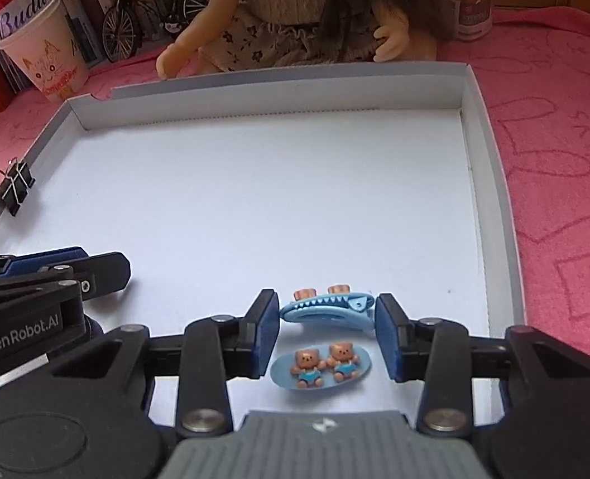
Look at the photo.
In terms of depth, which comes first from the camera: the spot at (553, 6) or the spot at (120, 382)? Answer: The spot at (120, 382)
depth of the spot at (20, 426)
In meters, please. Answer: Approx. 0.051 m
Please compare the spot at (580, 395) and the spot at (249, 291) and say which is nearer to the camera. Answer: The spot at (580, 395)
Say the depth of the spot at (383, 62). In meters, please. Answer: Approx. 0.225 m
